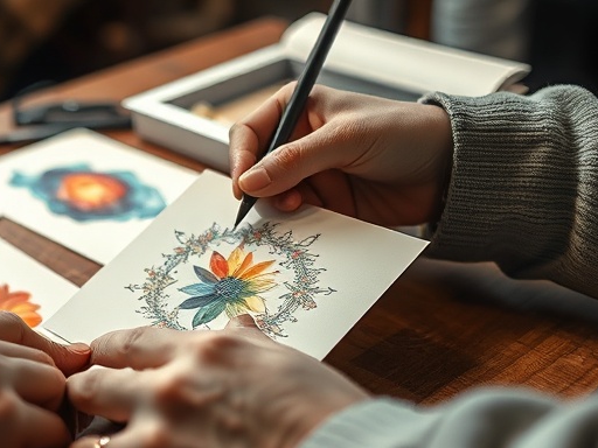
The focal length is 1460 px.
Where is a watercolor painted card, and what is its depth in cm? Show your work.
Location: (242, 273)
Edges: (46, 322), (424, 245)
Span in the image = √((424 - 46)² + (322 - 245)²) = 386 px
Real span ≈ 17.6 cm
Distance from the camera = focal length × real span / span in the image = 1460 × 17.6 / 386 = 66.6 cm
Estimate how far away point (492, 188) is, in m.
0.677
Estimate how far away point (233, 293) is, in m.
0.661
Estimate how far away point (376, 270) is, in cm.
64.3
